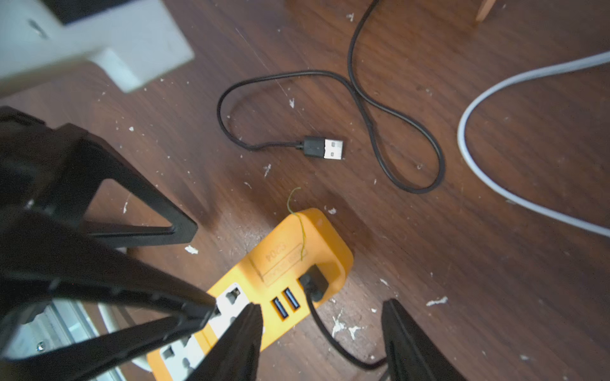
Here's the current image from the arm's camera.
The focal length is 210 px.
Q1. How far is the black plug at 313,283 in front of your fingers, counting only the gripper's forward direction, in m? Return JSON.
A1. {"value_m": 0.020}

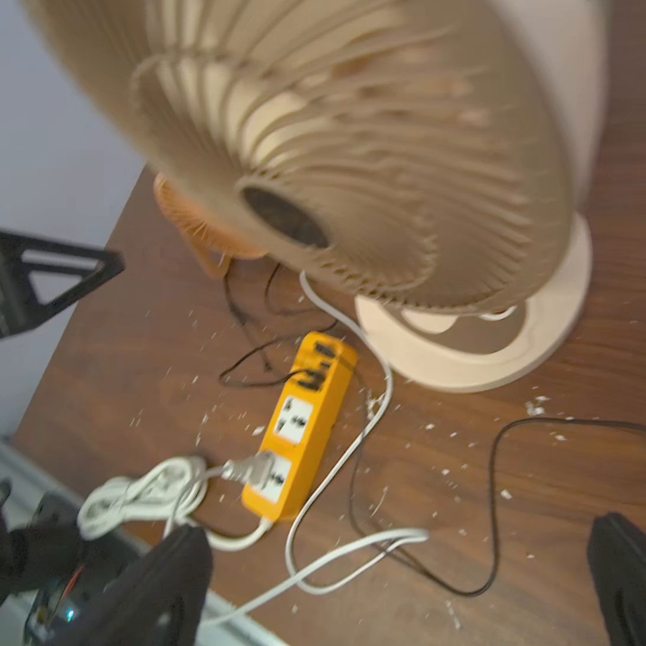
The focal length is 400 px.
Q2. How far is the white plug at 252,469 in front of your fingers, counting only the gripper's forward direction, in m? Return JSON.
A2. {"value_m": 0.191}

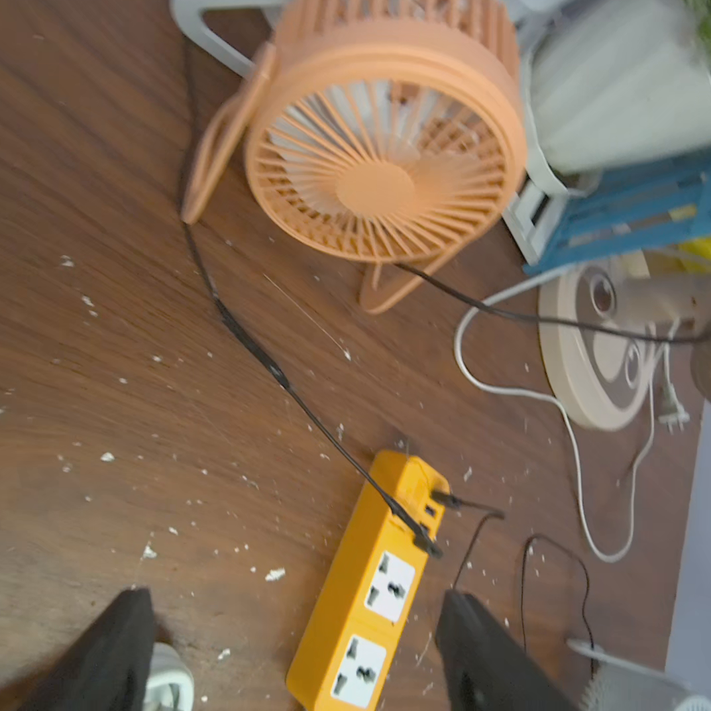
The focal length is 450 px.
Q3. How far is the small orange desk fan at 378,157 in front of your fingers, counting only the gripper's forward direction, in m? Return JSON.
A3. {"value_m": 0.158}

